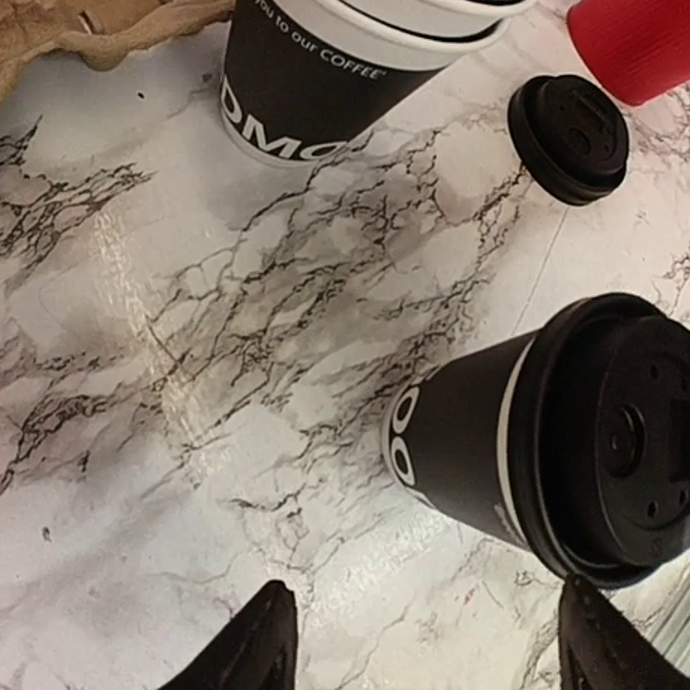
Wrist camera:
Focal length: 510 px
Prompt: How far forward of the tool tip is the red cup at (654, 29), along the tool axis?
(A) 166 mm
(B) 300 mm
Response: B

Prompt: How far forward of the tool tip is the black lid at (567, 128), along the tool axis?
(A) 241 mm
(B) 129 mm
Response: A

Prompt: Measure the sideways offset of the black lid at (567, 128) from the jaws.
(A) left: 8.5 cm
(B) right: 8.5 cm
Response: B

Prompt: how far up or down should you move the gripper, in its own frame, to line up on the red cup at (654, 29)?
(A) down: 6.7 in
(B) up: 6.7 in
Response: B

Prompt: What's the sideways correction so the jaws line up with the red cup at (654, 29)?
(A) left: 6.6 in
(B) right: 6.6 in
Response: B

